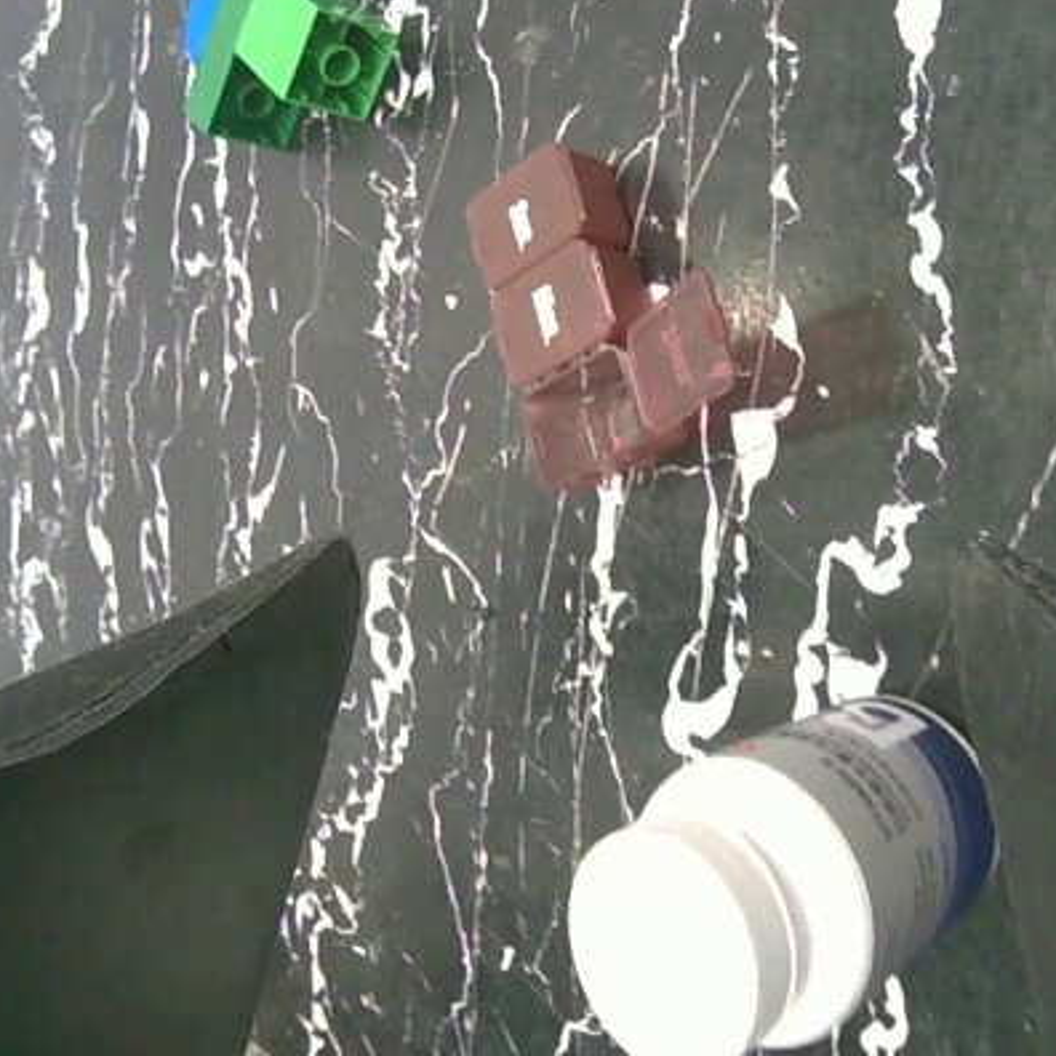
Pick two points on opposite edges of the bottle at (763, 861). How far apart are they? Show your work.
True size ≈ 4.8 cm
Opposite edges: (680, 768), (874, 984)
Apparent size = √((874 − 680)² + (984 − 768)²) = 290 px
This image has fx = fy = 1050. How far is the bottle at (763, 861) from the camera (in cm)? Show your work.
Distance = focal length × true size / apparent size = 1050 × 4.8 / 290 = 17.4 cm
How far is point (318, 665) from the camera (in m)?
0.133
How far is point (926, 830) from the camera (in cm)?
19.3
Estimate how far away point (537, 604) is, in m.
0.307
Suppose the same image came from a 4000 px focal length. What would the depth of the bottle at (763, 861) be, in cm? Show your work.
Distance = focal length × true size / apparent size = 4000 × 4.8 / 290 = 66.2 cm
